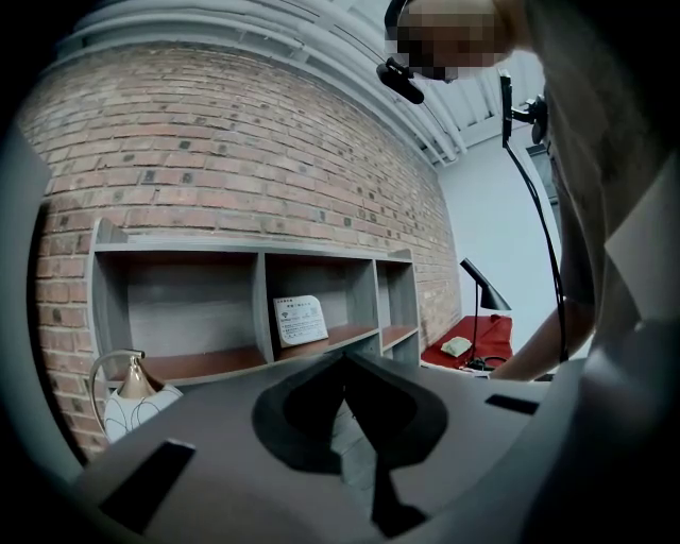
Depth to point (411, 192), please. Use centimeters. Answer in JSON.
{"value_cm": 107.4}

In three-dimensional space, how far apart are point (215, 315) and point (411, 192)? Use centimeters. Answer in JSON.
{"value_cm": 132.9}

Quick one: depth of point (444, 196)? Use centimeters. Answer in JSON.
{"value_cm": 176.3}

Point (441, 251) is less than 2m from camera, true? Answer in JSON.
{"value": true}

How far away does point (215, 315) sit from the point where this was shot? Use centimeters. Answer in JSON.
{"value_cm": 31.4}

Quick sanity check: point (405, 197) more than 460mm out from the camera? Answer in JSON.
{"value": true}

